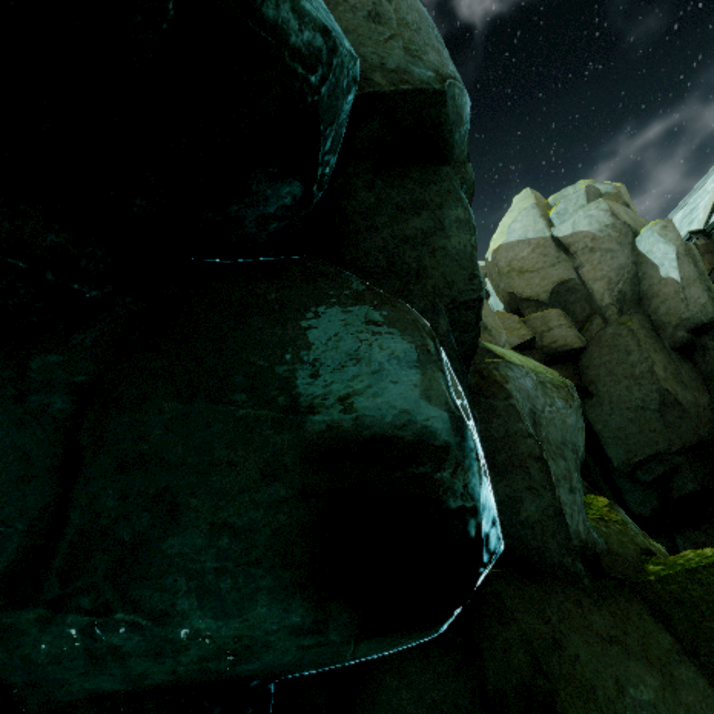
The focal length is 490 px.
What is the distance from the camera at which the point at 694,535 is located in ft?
72.6

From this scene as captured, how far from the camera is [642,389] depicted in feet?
74.8

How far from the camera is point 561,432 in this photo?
278 inches

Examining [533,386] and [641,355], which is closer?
[533,386]

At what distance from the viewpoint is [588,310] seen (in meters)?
26.0

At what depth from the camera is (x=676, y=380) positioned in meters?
22.8

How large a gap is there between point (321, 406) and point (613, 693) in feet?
12.5

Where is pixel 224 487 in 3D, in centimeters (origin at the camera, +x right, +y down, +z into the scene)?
(-91, 90, 323)

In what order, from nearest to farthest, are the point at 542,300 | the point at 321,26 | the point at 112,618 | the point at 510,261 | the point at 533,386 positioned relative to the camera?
the point at 112,618
the point at 321,26
the point at 533,386
the point at 542,300
the point at 510,261

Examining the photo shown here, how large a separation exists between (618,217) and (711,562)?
75.8 ft

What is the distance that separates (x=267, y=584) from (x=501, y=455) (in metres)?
3.64

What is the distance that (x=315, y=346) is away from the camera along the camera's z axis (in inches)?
147

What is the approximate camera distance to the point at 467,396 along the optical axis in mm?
5274

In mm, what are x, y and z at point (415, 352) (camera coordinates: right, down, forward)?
(424, -16, 3807)

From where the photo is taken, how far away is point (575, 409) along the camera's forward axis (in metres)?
7.51

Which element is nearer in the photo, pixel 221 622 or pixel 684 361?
pixel 221 622

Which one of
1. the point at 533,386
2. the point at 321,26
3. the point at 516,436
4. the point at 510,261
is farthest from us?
the point at 510,261

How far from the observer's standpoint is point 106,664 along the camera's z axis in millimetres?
3092

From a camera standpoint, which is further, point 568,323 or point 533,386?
point 568,323

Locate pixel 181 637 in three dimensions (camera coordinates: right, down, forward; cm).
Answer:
(-117, 187, 303)

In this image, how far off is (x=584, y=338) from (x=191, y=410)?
24.9 meters

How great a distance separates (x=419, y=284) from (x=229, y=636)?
13.1 ft

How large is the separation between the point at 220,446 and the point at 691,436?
24355mm
